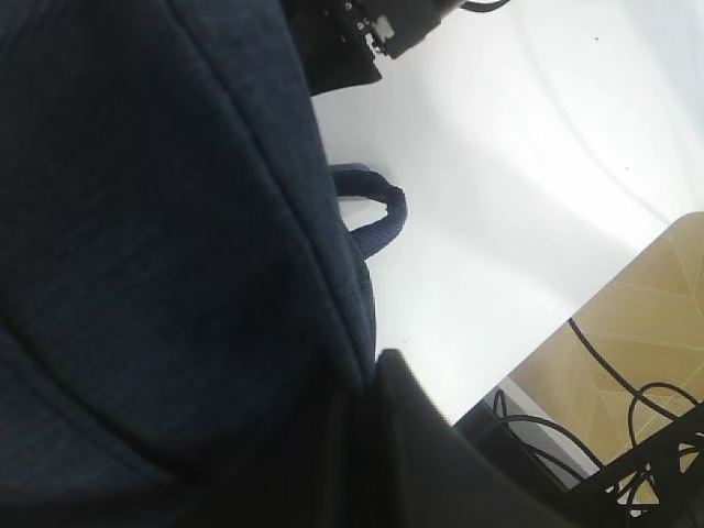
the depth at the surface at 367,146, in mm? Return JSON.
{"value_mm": 315}
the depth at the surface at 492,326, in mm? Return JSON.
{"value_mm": 363}
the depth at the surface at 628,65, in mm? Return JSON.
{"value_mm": 389}
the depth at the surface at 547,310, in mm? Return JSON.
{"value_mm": 381}
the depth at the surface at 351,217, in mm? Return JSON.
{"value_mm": 312}
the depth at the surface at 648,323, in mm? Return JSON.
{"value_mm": 1435}
